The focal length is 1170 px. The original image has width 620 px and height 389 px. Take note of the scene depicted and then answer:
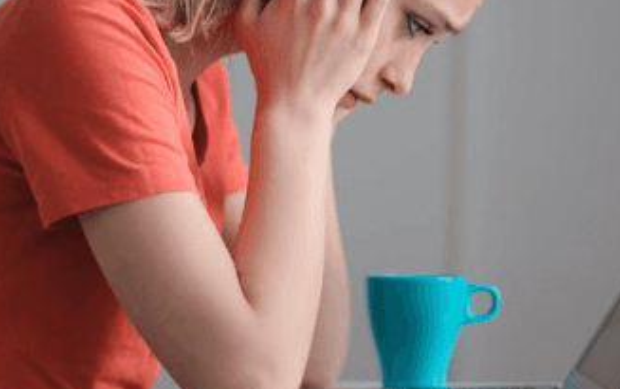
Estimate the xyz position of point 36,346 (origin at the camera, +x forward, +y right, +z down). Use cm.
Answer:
(86, -20, 11)

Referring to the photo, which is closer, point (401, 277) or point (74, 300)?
point (74, 300)

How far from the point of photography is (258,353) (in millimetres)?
784

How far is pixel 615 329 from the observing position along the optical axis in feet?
3.29

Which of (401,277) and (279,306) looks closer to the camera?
(279,306)

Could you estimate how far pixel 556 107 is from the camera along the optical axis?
1.94m

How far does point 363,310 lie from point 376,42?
100 cm

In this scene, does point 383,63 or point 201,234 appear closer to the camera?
point 201,234

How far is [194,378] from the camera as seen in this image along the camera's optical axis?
787mm

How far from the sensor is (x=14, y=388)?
2.81ft

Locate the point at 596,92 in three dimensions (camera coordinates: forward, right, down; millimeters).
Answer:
(1929, 473, -170)

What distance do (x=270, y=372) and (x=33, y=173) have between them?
22cm

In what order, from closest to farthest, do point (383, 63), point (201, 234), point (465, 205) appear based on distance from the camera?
point (201, 234) < point (383, 63) < point (465, 205)

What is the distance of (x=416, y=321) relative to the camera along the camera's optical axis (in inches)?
41.1

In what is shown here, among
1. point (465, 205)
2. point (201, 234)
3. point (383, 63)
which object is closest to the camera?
point (201, 234)

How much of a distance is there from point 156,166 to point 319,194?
139 mm

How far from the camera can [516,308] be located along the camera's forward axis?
1.95 m

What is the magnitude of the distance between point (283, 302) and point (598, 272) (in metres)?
1.22

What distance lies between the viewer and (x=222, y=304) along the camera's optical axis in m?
0.78

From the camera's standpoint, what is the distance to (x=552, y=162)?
6.36 ft

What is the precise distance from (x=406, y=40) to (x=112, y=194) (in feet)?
1.13

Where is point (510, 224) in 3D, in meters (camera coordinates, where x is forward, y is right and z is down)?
(1.94, 0.33, 0.05)

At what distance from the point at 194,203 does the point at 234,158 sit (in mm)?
454
